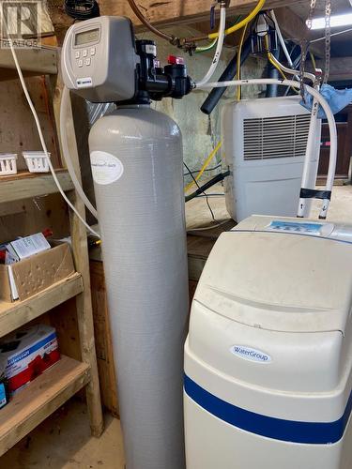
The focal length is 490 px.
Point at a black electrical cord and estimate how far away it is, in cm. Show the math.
Location: (200, 193)
Edges: (183, 161), (217, 222)
Span in pixels = sqrt((217 - 183)^2 + (222 - 161)^2) = 70 px
Actual span: about 28.3 cm
Depth = focal length * actual span / span in pixels = 490 * 28.3 / 70 = 198.1 cm
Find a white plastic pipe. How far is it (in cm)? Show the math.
Location: (43, 141)
Edges: (7, 30), (98, 236)
Span in pixels = sqrt((98 - 7)^2 + (236 - 30)^2) = 225 px
Actual span: about 60.6 cm
Depth = focal length * actual span / span in pixels = 490 * 60.6 / 225 = 132.0 cm
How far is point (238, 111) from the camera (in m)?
1.480
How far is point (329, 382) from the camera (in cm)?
95.4
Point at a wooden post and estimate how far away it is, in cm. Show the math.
Location: (85, 278)
Edges: (52, 81), (97, 435)
Span in pixels = sqrt((97 - 52)^2 + (435 - 81)^2) = 357 px
Actual span: about 113.8 cm
Depth = focal length * actual span / span in pixels = 490 * 113.8 / 357 = 156.2 cm
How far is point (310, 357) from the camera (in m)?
0.953
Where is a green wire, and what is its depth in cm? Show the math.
Location: (214, 41)
Edges: (196, 52), (241, 17)
Span in pixels = sqrt((241 - 196)^2 + (52 - 17)^2) = 57 px
Actual span: about 17.4 cm
Depth = focal length * actual span / span in pixels = 490 * 17.4 / 57 = 149.6 cm
